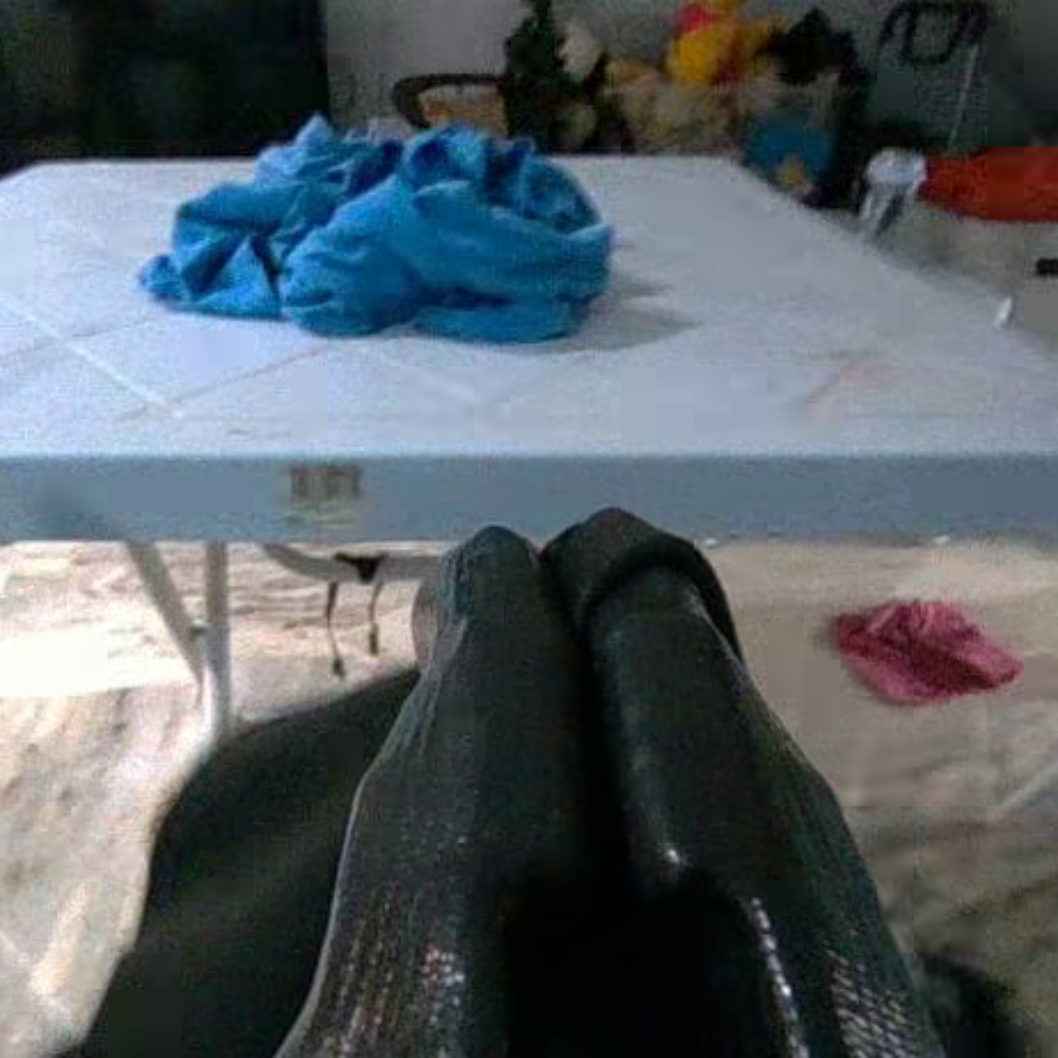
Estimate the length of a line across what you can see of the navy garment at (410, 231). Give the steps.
Real span ~ 24.2 cm
Edges: (176, 217), (610, 244)
Apparent span = sqrt((610 - 176)**2 + (244 - 217)**2) = 435 px
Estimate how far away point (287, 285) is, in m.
0.488
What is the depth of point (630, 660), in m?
0.071
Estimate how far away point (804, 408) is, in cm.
41.7
